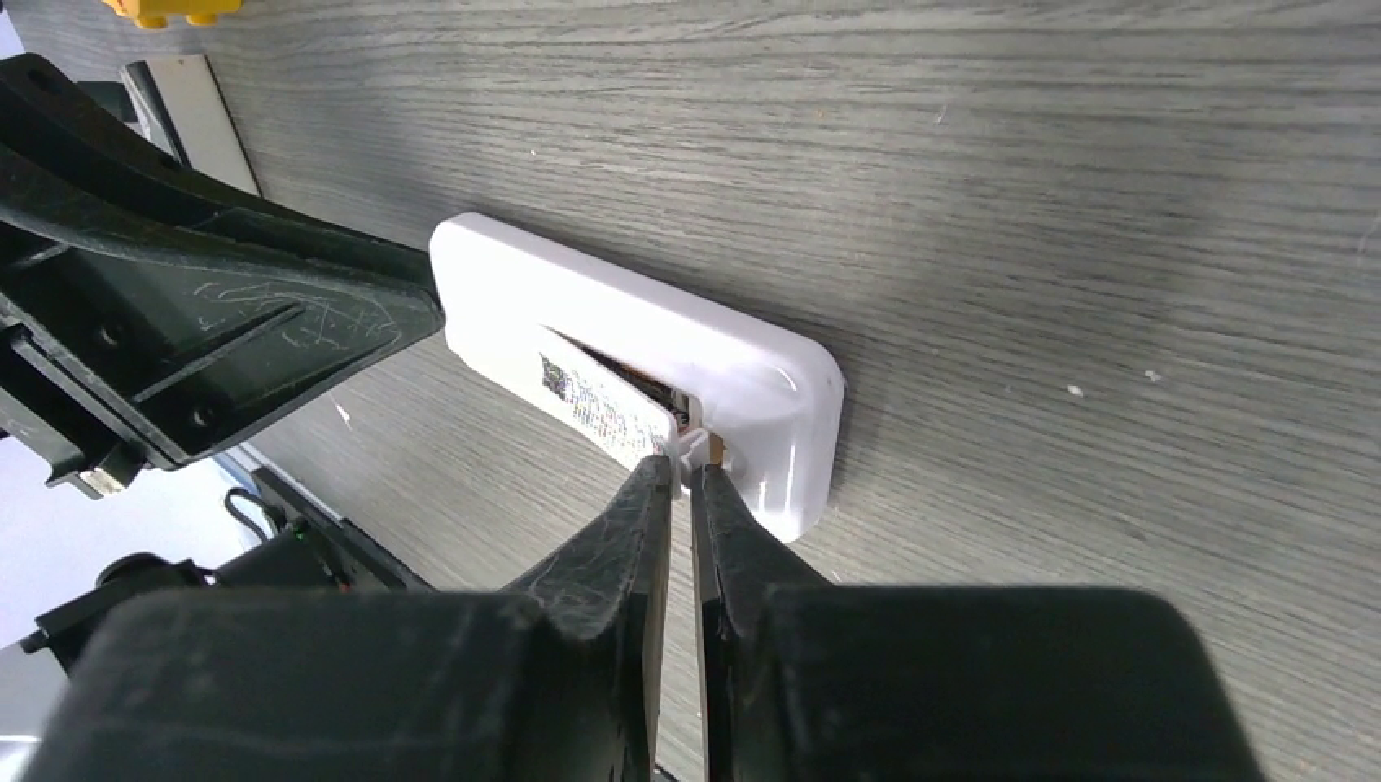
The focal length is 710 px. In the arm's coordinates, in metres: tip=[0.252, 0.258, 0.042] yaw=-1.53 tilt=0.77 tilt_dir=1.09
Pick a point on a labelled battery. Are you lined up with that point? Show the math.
Labelled battery: pixel (600, 396)
Where the gripper would land if lowered vertically: (763, 415)
Offset right in the picture ≈ -0.030 m
Offset up in the picture ≈ 0.005 m
Picture right, in the arm's axes = (cos(yaw), sin(yaw)) = (cos(-1.53), sin(-1.53)) = (0.041, -0.999)
Picture up, in the arm's axes = (-sin(yaw), cos(yaw)) = (0.999, 0.041)
Move = offset right × picture right + offset up × picture up = -0.030 × (0.041, -0.999) + 0.005 × (0.999, 0.041) = (0.004, 0.030) m
Goal = tip + move = (0.252, 0.258) + (0.004, 0.030) = (0.256, 0.288) m
Distance to move = √(0.004² + 0.030²) = 0.030 m
Lined up (within 0.02 m)? 0.030 ≥ 0.02, so no
